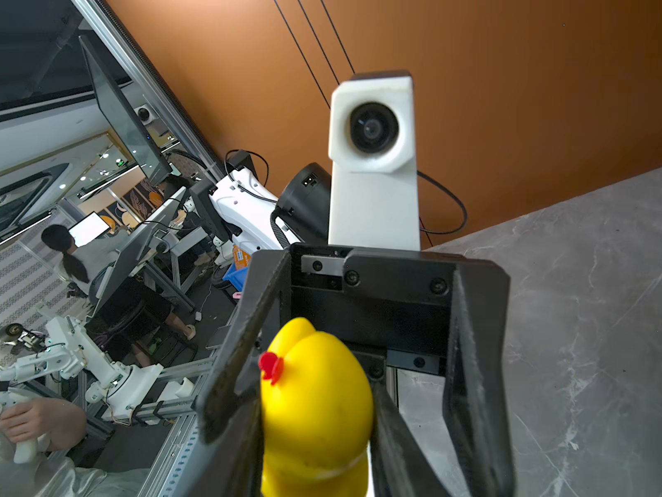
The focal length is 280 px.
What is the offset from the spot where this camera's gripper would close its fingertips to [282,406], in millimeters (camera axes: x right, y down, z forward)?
(-7, -7, -19)

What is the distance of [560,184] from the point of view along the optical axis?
59.5cm

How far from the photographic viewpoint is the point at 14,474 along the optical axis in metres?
0.626

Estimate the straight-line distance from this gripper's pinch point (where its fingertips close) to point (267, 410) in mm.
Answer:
22

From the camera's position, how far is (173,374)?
2.766ft

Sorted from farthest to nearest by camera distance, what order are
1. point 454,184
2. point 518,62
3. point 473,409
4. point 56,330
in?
point 56,330 → point 454,184 → point 518,62 → point 473,409

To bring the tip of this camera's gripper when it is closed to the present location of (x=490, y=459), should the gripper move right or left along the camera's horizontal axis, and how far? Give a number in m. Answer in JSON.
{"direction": "right", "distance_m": 0.043}

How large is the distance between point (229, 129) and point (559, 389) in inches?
28.67

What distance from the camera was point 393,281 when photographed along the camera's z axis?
137mm

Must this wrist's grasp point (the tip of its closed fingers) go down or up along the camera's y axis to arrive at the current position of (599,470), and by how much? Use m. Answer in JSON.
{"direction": "down", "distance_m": 0.161}

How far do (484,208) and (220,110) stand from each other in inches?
25.12

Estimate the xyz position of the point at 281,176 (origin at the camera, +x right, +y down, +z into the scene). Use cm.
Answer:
(-12.7, -17.1, 68.9)

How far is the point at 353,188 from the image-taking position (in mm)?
153

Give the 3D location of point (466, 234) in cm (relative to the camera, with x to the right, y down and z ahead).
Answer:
(32.6, -3.3, 69.2)

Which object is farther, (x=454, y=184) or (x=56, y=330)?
(x=56, y=330)

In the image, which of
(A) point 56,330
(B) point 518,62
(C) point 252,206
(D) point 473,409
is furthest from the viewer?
(A) point 56,330

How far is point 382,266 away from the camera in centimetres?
13.7

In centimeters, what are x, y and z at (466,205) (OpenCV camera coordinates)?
(30.8, -9.4, 65.3)

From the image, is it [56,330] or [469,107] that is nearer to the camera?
[469,107]

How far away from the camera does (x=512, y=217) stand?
65.1cm

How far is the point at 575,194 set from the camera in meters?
0.601

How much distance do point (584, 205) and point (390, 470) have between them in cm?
66.6

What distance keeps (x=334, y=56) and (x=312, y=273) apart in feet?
1.707

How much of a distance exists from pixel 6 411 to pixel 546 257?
1.252m

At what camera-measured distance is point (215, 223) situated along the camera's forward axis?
0.376 meters

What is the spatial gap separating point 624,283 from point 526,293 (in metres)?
0.113
